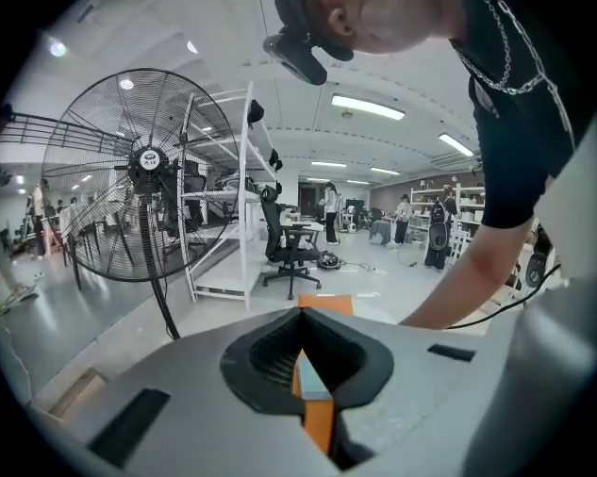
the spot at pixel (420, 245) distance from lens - 3.87 meters.
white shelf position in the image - (244, 196)
